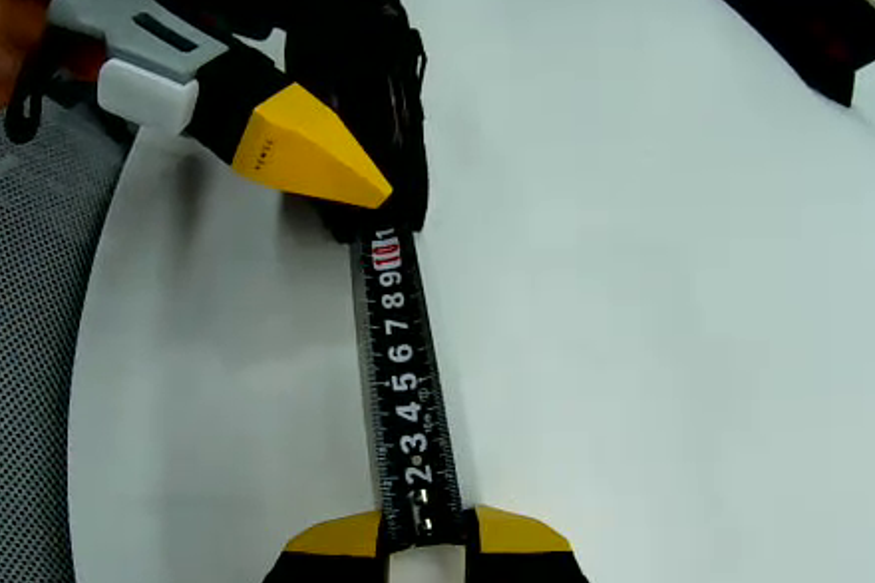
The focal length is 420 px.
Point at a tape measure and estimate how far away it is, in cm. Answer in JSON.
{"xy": [420, 502], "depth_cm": 10.7}
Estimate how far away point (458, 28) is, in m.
0.239
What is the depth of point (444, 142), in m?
0.194
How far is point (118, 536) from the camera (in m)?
0.121
